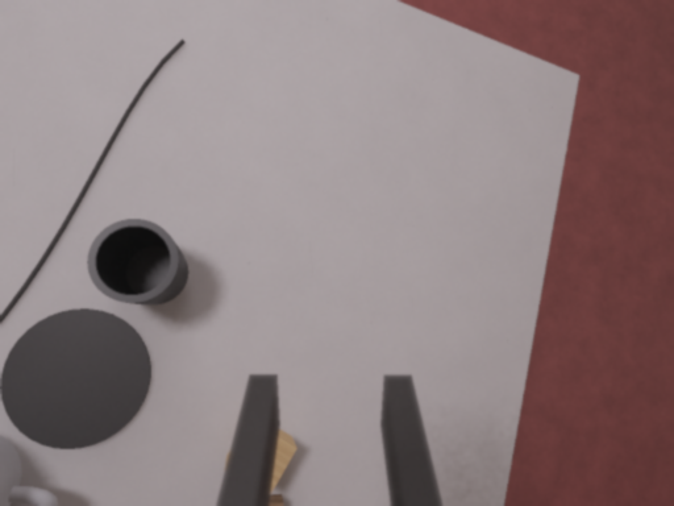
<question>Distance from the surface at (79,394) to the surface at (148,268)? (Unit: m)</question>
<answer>about 0.105 m</answer>
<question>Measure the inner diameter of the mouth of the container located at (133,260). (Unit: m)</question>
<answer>about 0.046 m</answer>
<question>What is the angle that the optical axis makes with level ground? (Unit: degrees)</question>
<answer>about 75 degrees</answer>
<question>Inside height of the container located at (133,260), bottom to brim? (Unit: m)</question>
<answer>about 0.071 m</answer>
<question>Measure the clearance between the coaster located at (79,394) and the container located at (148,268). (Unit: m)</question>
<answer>about 0.017 m</answer>
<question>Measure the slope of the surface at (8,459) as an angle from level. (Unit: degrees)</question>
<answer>about 82 degrees</answer>
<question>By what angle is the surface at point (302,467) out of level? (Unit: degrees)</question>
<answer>about 0 degrees</answer>
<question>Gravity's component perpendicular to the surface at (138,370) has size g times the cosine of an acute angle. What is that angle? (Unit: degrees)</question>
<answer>about 0 degrees</answer>
